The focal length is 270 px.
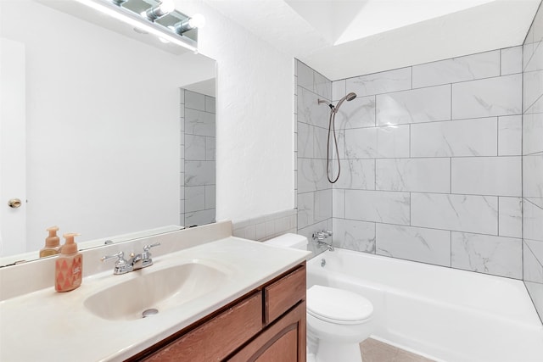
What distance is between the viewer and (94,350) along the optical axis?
0.56 m

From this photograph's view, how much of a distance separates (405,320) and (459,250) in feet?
2.64

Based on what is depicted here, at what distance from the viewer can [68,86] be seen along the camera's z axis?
96 cm

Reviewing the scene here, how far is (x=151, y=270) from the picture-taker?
106cm

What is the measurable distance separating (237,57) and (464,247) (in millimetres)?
2260

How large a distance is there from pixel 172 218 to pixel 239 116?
75cm

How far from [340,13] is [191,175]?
1599 millimetres

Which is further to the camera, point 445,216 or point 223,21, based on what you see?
point 445,216

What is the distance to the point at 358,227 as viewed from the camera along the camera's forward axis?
8.73ft

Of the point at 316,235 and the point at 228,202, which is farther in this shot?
the point at 316,235

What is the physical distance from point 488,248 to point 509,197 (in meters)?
0.43

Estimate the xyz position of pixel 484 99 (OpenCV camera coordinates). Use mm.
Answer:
(1651, -630, 2076)

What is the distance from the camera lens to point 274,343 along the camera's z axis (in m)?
1.01

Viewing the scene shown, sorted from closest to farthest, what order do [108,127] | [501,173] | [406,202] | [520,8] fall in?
[108,127], [520,8], [501,173], [406,202]

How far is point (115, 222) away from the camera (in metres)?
1.11

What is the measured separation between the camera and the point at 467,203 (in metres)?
2.16

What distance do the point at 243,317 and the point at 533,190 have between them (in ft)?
6.31

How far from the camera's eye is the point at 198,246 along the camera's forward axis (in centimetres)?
138

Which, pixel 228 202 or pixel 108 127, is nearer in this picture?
pixel 108 127

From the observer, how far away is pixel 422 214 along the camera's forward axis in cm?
234

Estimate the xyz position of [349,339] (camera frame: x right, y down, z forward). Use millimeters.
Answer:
(427, 872, 1475)

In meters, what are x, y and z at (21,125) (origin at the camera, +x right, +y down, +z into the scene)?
(-0.81, -0.18, 0.87)

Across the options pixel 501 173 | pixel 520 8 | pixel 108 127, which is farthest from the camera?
pixel 501 173
